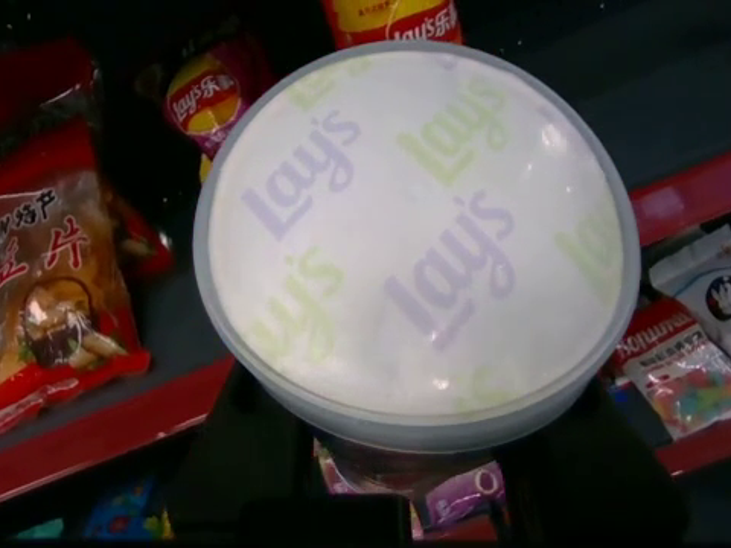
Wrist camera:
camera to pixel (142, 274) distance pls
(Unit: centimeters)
52.5 centimeters
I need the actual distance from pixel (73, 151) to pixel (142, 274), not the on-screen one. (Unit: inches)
5.4 inches
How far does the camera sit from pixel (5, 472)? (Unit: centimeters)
40.1 centimeters
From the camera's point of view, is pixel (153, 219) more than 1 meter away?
nope
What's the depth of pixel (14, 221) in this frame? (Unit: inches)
18.2 inches
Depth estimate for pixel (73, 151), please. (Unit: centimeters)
47.9 centimeters
